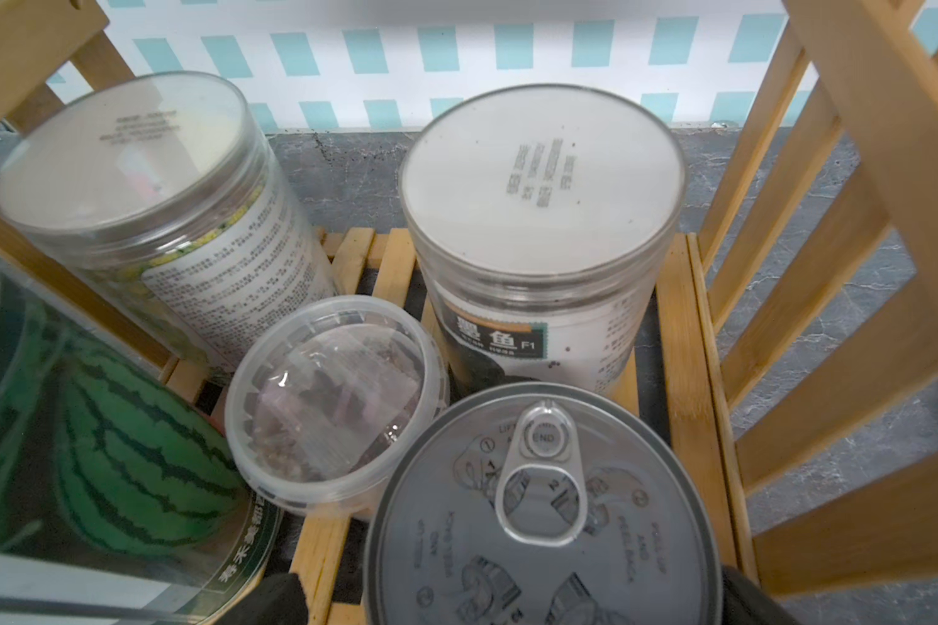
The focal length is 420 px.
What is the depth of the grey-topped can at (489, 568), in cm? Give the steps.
Physical size ≈ 7.6 cm
Opposite edges: (364, 568), (720, 568)
Apparent size = 720 − 364 = 356 px
Distance = focal length × physical size / apparent size = 420 × 7.6 / 356 = 9.0 cm
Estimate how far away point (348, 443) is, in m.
0.131
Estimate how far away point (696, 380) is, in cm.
20.2
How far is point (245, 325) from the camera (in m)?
0.181
